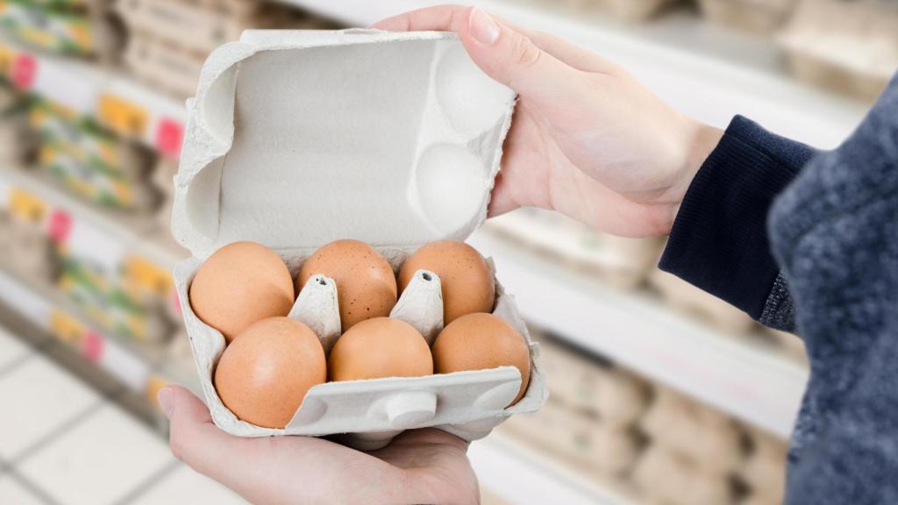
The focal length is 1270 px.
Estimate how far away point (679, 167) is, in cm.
57.5
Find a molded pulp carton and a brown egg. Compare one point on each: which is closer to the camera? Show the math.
Molded pulp carton: pixel (347, 181), depth ≈ 60.6 cm
Brown egg: pixel (269, 371), depth ≈ 50.3 cm
Comparison: 50.3 < 60.6
Closer to the camera: brown egg
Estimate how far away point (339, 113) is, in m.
0.592
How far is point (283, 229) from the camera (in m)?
0.599
